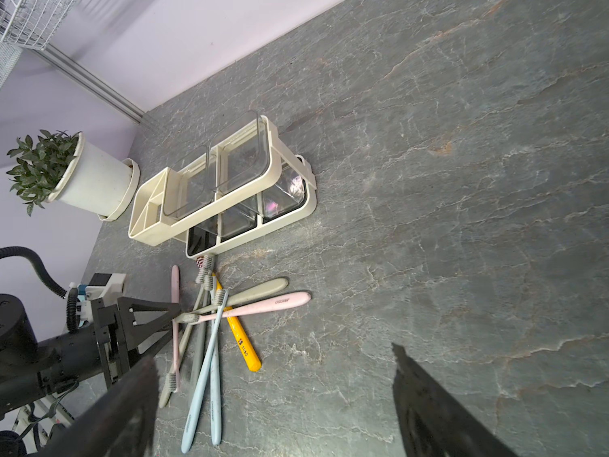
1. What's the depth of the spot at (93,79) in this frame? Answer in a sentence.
From where the picture was taken, the spot at (93,79) is about 27.2 inches away.
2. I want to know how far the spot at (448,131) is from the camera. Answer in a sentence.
Measured from the camera, the spot at (448,131) is 11.6 inches away.
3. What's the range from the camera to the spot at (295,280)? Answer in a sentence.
In this image, the depth of the spot at (295,280) is roughly 12.8 inches.
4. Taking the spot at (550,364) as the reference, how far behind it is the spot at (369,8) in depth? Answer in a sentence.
Relative to the spot at (550,364), the spot at (369,8) is further back by 8.2 inches.
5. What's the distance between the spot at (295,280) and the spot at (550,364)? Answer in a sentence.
The segment joining the spot at (295,280) and the spot at (550,364) has a length of 8.4 inches.
